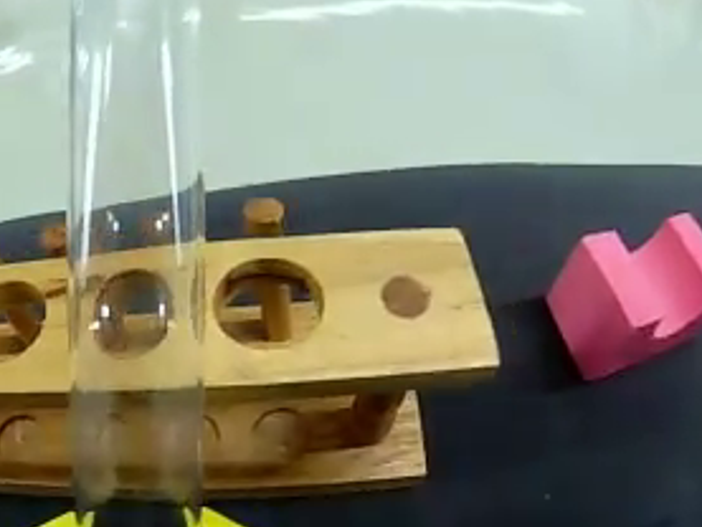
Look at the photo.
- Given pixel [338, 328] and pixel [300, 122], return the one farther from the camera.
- pixel [300, 122]
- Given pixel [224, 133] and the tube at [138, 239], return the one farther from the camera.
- pixel [224, 133]
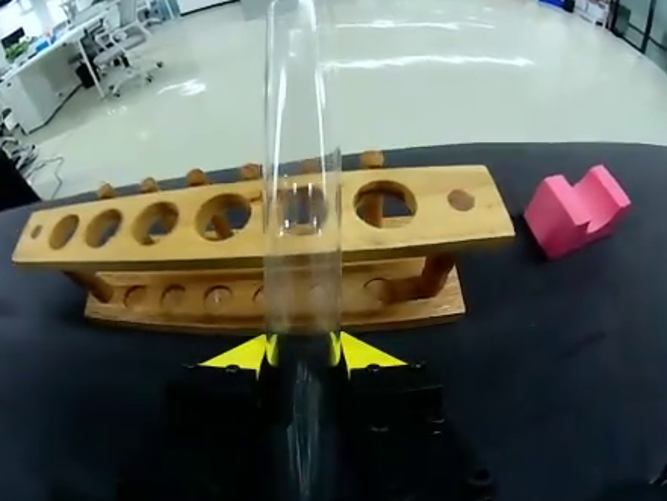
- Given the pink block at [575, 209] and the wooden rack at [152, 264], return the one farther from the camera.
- the pink block
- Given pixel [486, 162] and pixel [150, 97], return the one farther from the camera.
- pixel [150, 97]
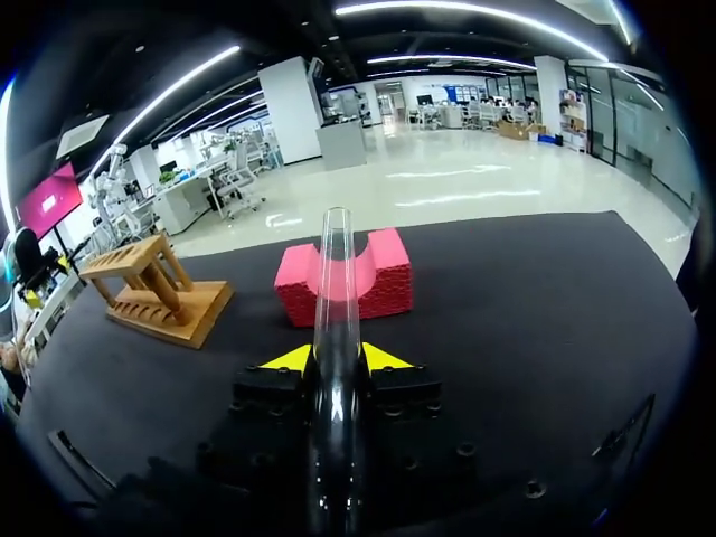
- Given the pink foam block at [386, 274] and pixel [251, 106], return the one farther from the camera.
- pixel [251, 106]
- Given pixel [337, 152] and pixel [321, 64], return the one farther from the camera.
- pixel [321, 64]
